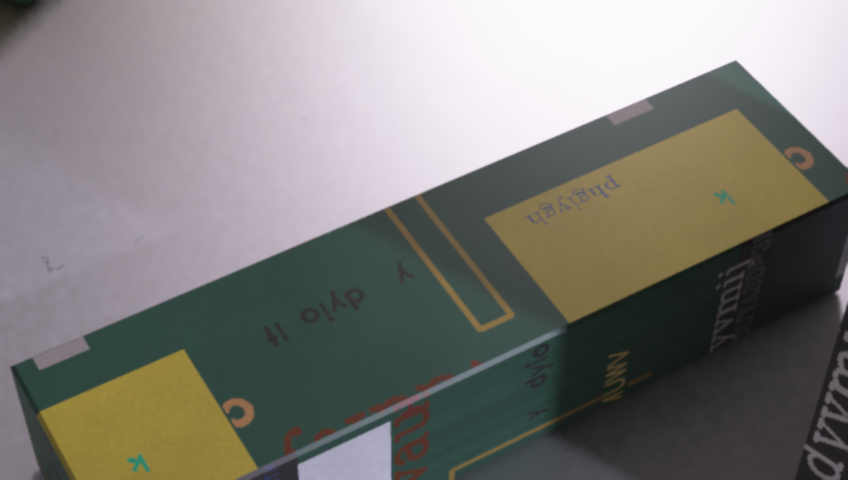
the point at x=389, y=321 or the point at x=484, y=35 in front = point at x=389, y=321
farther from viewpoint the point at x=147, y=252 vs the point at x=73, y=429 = point at x=147, y=252
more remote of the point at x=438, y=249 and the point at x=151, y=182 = point at x=151, y=182
